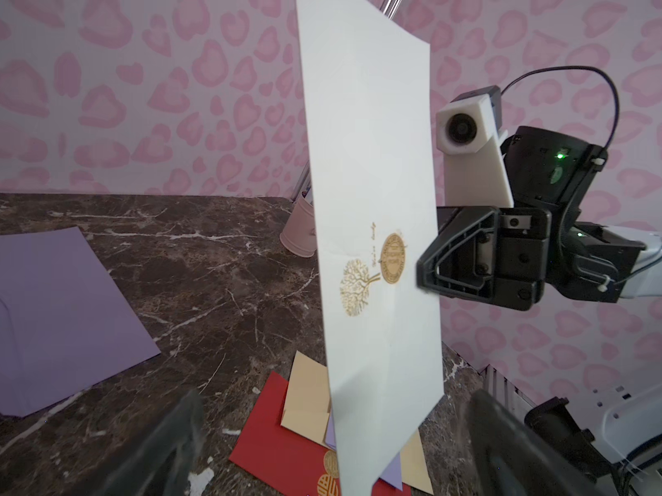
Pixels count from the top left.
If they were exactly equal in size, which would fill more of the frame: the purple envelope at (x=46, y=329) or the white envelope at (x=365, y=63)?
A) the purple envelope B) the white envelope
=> B
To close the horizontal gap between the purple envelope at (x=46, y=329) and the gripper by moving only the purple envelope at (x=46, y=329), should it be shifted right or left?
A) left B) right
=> B
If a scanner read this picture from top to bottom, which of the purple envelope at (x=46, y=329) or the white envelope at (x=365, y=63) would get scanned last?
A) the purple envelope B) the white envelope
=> A
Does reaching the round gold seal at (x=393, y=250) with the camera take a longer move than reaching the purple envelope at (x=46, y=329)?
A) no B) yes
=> A
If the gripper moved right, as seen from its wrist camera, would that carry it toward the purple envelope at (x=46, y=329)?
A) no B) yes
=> A
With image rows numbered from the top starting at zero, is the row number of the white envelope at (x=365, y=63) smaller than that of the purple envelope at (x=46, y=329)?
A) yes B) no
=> A
